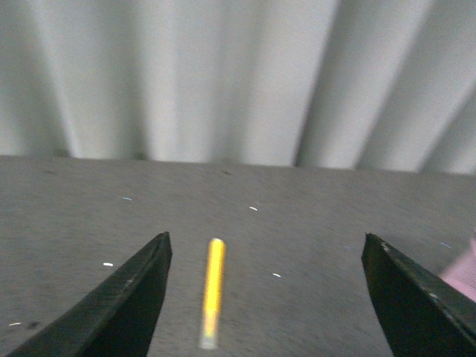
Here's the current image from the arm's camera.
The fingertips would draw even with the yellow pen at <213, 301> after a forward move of 14.3 cm.
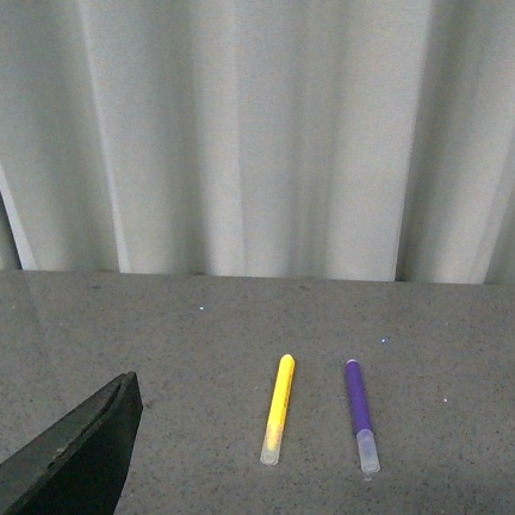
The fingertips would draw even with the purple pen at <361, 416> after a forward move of 24.5 cm.
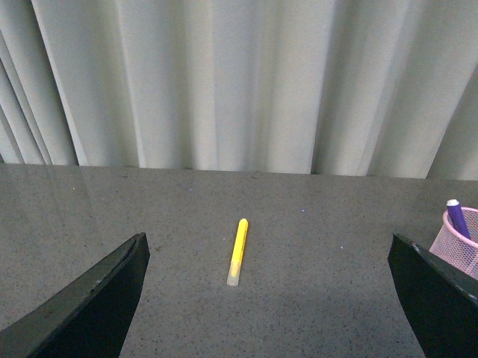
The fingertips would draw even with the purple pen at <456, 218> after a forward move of 24.3 cm.
